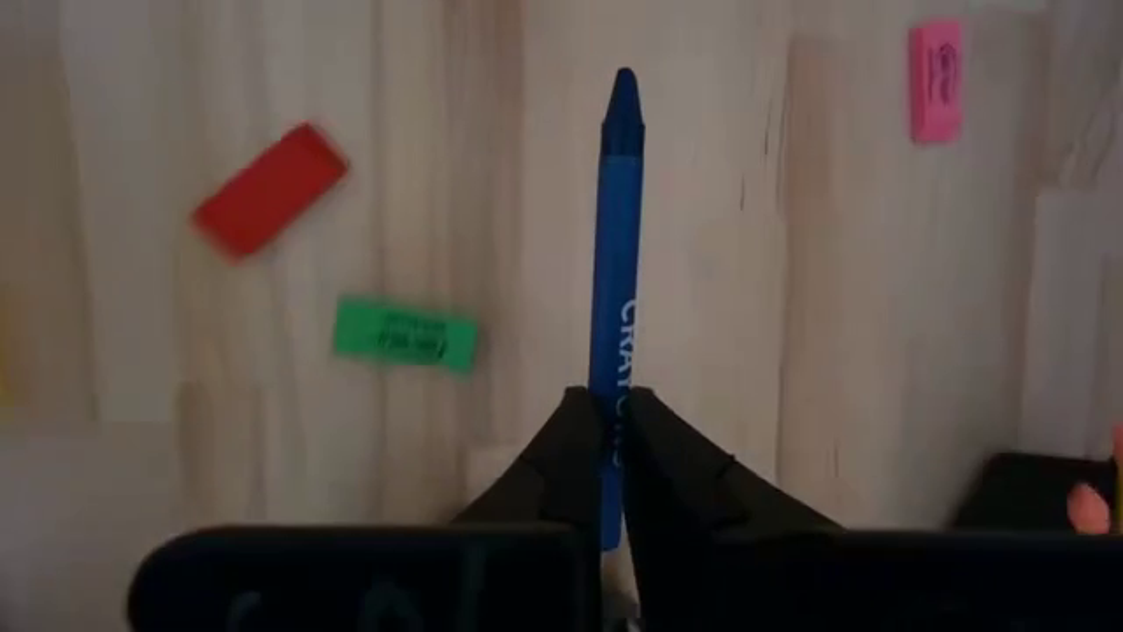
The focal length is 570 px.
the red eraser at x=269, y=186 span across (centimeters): 2.2
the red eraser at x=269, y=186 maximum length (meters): 0.050
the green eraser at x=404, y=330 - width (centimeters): 2.1
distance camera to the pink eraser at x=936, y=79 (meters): 0.248
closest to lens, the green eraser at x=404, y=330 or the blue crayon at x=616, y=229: blue crayon
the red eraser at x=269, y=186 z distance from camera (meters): 0.185
